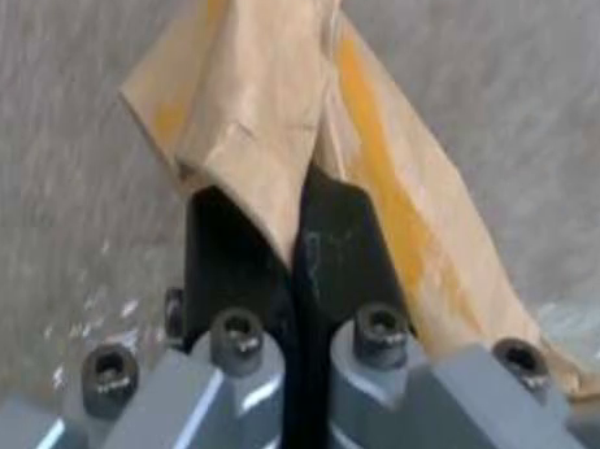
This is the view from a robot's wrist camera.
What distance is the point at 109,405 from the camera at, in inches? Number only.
3.5
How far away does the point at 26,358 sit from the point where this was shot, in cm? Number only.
21.6
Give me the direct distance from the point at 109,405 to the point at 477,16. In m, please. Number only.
0.238
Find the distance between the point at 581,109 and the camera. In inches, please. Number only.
12.2
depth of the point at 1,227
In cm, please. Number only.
21.0
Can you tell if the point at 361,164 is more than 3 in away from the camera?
yes
